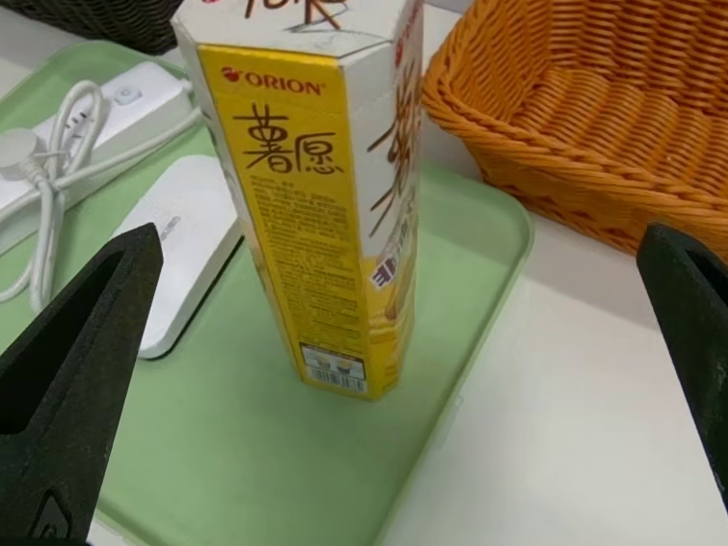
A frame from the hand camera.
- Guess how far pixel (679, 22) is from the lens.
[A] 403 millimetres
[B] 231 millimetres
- [A]
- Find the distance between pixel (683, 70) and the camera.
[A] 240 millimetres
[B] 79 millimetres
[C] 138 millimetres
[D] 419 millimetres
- [D]
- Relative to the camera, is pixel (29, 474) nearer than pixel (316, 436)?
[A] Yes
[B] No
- [A]
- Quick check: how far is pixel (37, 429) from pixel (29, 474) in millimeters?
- 6 millimetres.
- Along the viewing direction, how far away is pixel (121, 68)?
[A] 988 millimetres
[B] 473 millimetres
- [B]
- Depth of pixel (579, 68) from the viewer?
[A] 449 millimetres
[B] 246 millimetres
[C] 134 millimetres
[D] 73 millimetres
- [A]
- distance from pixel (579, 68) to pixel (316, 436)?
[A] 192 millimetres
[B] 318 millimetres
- [B]
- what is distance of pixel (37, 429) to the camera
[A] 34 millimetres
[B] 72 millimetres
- [B]
